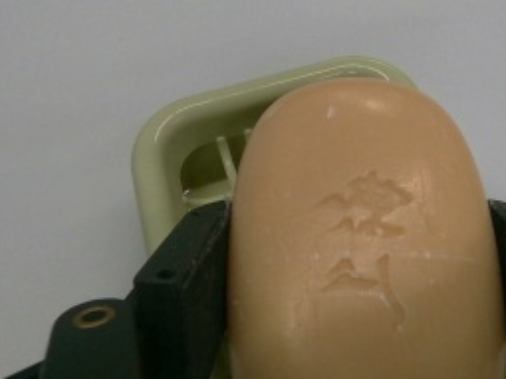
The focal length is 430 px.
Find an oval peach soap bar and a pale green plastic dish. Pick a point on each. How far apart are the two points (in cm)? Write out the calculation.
Oval peach soap bar: at (368, 336), depth ≈ 7.1 cm
Pale green plastic dish: at (191, 137), depth ≈ 12.5 cm
Gap in the image plane ≈ 6.0 cm
Depth gap = 12.5 - 7.1 = 5.4 cm
Distance = √(gap in the image plane² + depth gap²) = √(6.0² + 5.4²) = 8.1 cm
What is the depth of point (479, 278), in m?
0.078
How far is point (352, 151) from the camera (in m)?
0.082
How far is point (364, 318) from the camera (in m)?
0.071
